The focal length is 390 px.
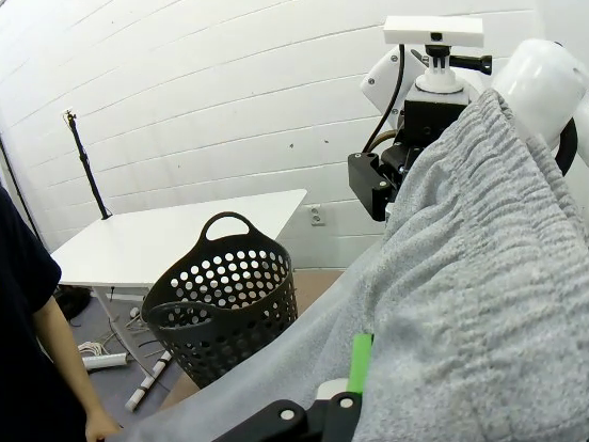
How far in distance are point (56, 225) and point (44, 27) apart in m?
1.512

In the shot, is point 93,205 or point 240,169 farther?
point 93,205

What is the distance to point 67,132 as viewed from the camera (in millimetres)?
2124

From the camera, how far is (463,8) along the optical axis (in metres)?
1.279

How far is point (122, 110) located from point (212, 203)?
0.931 m

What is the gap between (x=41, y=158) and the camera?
233.2cm

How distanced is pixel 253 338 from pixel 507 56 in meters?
1.469

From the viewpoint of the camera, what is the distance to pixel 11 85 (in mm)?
2107

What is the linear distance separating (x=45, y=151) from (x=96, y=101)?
707 millimetres

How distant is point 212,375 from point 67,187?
240.0 centimetres

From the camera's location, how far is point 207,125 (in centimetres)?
182.5

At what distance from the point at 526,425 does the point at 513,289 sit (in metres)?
0.029

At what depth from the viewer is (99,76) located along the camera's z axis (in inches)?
73.47

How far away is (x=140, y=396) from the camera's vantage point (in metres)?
1.722

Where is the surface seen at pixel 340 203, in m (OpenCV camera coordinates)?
(0.214, -0.082, 1.780)

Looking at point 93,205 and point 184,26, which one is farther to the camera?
point 93,205

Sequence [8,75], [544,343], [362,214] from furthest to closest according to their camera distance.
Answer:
[8,75], [362,214], [544,343]

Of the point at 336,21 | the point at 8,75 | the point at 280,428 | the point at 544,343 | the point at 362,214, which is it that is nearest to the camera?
the point at 544,343

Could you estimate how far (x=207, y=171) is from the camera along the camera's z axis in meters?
1.935

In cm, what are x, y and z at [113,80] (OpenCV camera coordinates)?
(-99.0, -76.8, 185.8)

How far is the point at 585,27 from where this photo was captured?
110.9 cm

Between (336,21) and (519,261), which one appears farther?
(336,21)

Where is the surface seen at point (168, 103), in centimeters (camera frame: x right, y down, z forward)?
(-64.4, -60.0, 183.4)
